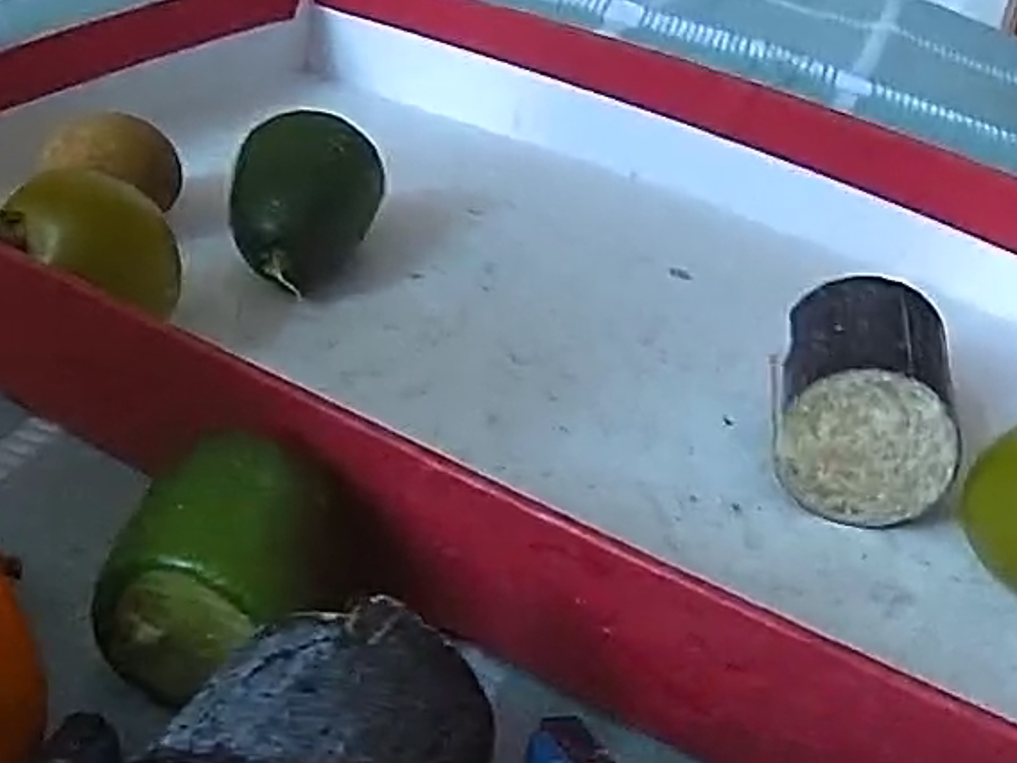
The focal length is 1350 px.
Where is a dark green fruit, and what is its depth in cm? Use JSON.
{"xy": [311, 175], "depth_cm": 26.6}
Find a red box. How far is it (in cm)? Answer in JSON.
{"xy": [569, 158], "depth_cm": 34.7}
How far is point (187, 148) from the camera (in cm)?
33.3
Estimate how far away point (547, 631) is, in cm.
18.2
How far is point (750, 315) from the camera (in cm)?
28.6
